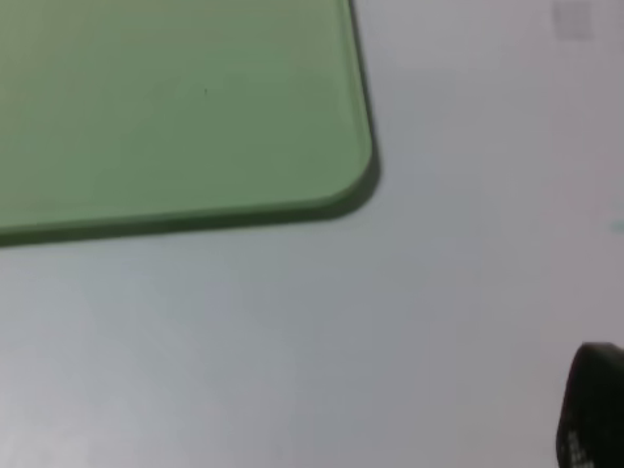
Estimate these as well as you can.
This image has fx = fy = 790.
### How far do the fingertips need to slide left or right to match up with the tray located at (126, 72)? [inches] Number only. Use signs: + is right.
-1.9

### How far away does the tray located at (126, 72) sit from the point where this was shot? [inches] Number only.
17.9

